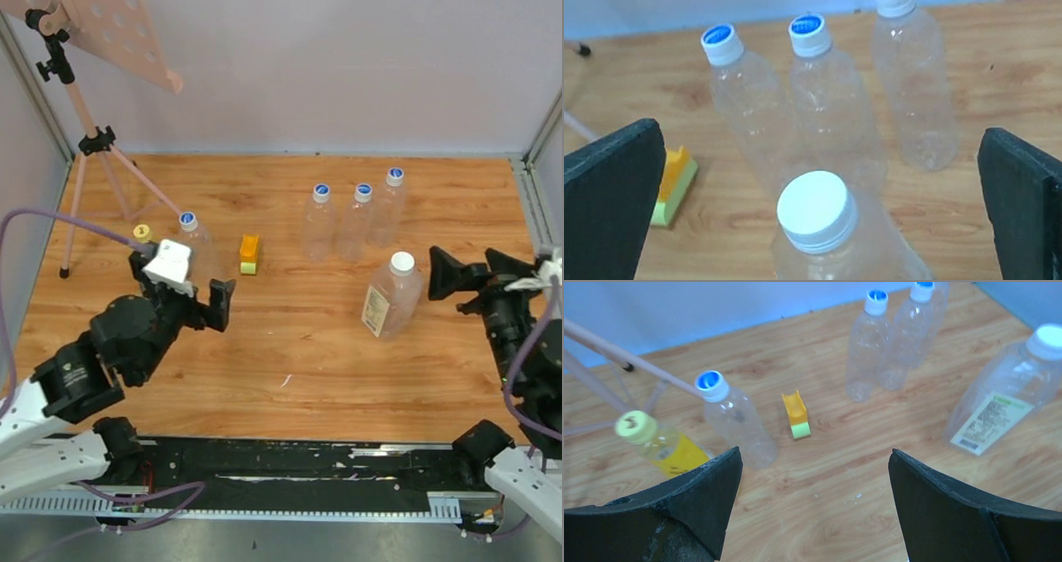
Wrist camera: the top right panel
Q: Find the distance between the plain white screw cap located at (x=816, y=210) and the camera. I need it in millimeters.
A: 270
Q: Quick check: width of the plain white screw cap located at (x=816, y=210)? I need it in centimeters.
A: 3.8
